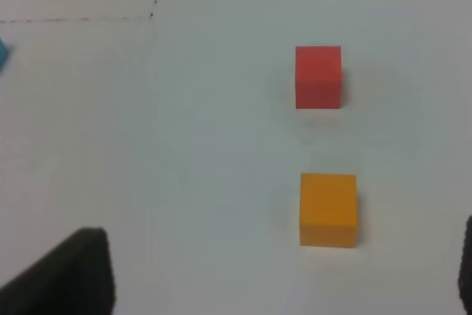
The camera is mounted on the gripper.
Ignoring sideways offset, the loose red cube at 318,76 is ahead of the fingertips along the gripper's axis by 301 mm.
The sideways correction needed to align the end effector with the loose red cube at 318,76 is 44 mm right.
